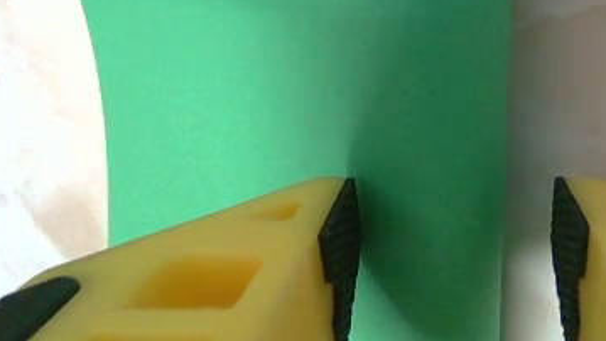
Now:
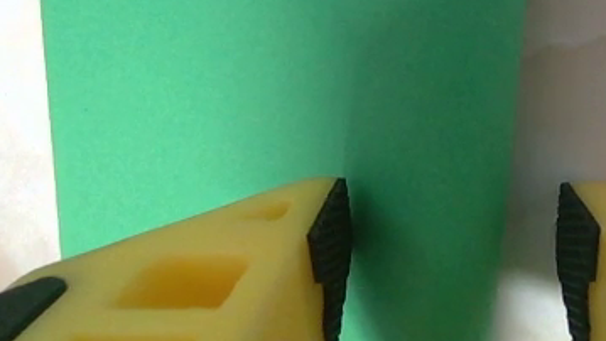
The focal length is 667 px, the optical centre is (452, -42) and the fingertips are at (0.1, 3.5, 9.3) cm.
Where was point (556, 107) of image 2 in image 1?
[552, 78]
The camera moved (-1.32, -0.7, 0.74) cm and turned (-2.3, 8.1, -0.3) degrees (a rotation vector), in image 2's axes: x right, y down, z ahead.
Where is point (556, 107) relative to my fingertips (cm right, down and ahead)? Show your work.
Match in image 1: (552, 78)
Lens distortion: small
Without the rotation = (552, 78) rotated by (2.3, -8.1, 0.3) degrees = (456, 50)
Shift in x = 456 - 556 = -100 px
Pixels from centre = 456 - 452 = 4 px
Depth = (focal length * move right - pixels from centre * move ahead) / shift = (667 * (-1.32) - 4 * 0.74) / (-100) = (-880.44 - 2.96) / (-100) = -883.4 / (-100) = 8.8 cm
Right of the camera = (x - centre x) * depth / focal length = (556 - 452) * 8.8 / 667 = 1.4 cm
Down from the camera = (y - centre y) * depth / focal length = (107 - (-42)) * 8.8 / 667 = 2.0 cm
From the fingertips = (right, down, depth) - fingertips = (1.4, 2.0, 8.8) - (0.1, 3.5, 9.3) = (1.3, -1.5, -0.5) cm
Between the fingers? maybe
